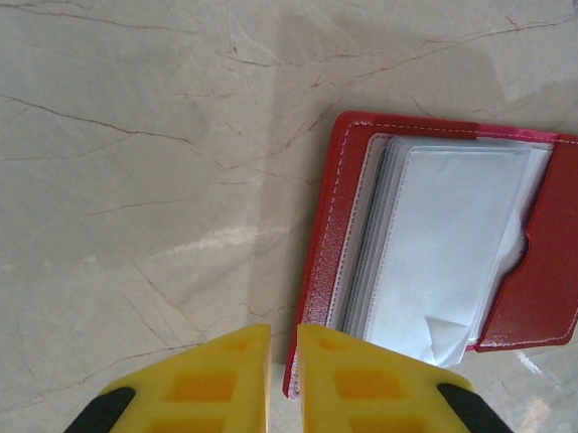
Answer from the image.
Give me the side offset to the red cover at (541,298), measured from the fingertips.
a) right: 0.119 metres
b) left: 0.119 metres

a)

Going 0.036 metres along the direction the fingers point: short of the red cover still?
a) Yes
b) No

a)

